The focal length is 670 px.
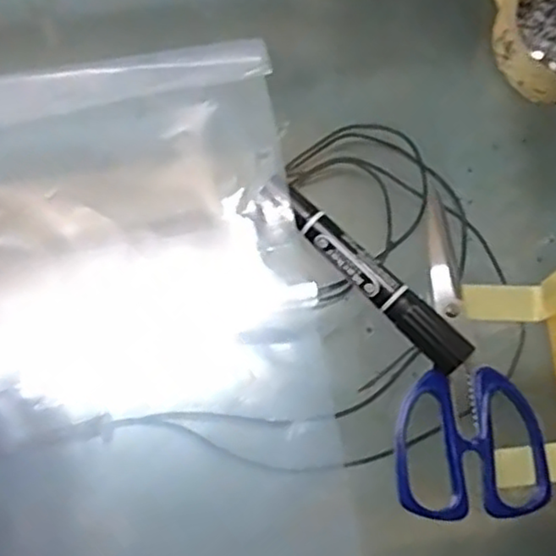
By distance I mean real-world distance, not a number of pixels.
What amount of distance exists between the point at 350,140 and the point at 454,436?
28.3 centimetres

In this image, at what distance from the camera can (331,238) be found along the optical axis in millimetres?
371

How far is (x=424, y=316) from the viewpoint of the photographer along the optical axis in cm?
36.1

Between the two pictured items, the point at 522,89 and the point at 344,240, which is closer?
the point at 344,240

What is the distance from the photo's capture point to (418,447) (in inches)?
20.81

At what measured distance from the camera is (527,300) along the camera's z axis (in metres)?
0.390

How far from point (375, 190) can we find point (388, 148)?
0.034 meters

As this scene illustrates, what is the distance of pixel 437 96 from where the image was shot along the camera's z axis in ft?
2.173

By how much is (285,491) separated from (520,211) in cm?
31.3

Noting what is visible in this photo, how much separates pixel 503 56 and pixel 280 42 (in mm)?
358

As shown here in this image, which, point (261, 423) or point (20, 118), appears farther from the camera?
point (261, 423)

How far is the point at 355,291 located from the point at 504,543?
0.224 m

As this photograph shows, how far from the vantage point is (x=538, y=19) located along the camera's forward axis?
0.441 m

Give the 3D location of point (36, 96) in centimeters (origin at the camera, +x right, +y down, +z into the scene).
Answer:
(-13.7, -10.2, 37.9)

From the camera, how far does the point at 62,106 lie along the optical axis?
37.8 centimetres

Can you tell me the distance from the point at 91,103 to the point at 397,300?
0.658ft

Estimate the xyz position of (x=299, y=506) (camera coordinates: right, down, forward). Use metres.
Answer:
(0.016, 0.173, 0.498)

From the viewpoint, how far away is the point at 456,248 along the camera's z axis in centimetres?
58.4

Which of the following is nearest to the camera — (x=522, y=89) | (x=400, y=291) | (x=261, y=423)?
(x=400, y=291)

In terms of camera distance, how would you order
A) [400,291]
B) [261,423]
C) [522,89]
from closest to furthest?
[400,291] < [522,89] < [261,423]

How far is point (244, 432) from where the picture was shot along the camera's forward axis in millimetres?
518

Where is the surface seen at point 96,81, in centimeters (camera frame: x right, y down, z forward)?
(-10.4, -11.0, 38.2)
